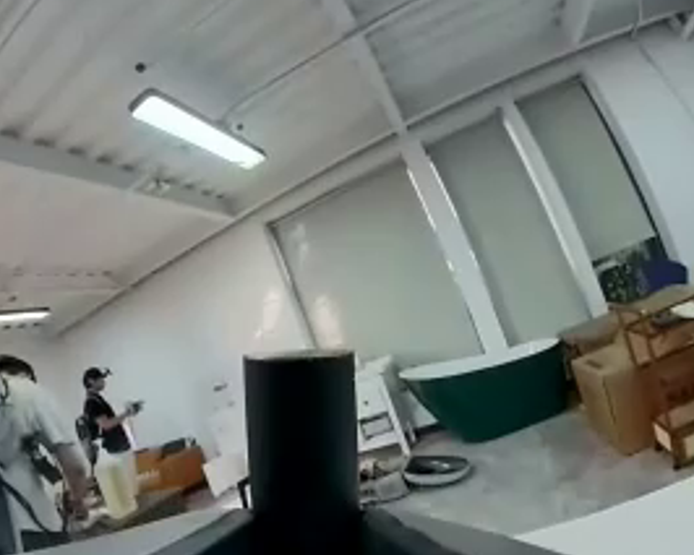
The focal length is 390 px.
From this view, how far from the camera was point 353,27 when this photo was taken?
215.8 cm

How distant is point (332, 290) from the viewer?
162.41 inches

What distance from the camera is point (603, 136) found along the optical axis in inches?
132.83

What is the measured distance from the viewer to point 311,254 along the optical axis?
421.0 cm

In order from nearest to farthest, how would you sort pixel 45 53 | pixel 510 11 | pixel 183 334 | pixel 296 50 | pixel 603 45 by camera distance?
1. pixel 45 53
2. pixel 296 50
3. pixel 510 11
4. pixel 603 45
5. pixel 183 334

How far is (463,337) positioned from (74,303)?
16.267ft

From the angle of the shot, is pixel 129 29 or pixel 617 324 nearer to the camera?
pixel 129 29

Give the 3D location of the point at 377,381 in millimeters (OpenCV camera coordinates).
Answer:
(264, 885, 3292)

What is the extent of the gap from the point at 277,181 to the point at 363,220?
973mm

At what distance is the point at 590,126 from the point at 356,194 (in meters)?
2.380

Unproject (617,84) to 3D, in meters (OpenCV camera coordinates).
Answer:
(2.497, -1.806, 3.189)

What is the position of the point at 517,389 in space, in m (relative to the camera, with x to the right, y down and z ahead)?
(1.292, 0.816, 2.795)

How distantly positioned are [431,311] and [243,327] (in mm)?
2054

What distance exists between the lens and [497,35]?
9.858 ft

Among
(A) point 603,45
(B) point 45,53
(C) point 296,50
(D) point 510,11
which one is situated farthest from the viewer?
(A) point 603,45

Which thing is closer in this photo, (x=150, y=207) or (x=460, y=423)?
(x=460, y=423)

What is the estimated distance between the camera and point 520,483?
2.019 metres

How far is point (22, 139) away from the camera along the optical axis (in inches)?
77.11

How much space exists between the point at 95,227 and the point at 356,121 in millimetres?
2716

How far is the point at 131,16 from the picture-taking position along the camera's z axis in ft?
5.415

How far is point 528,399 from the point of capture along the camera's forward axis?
2.800 meters

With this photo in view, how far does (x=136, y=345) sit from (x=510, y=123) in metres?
5.047

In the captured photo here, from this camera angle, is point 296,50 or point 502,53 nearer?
point 296,50
